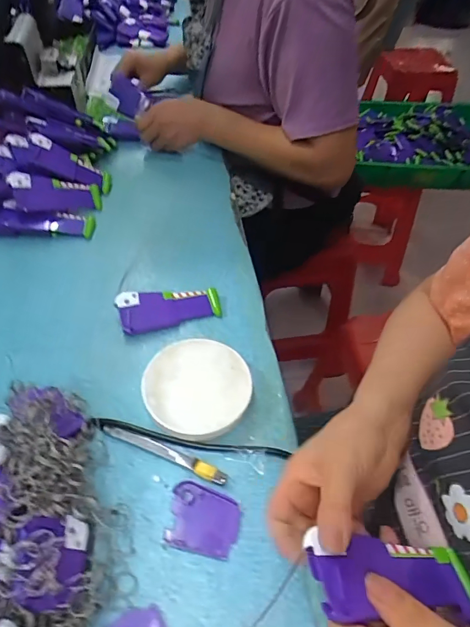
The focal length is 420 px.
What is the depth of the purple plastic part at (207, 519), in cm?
36.1
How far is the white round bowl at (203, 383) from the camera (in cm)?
42.3
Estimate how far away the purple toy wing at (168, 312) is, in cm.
49.4
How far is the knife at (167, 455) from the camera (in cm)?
39.2
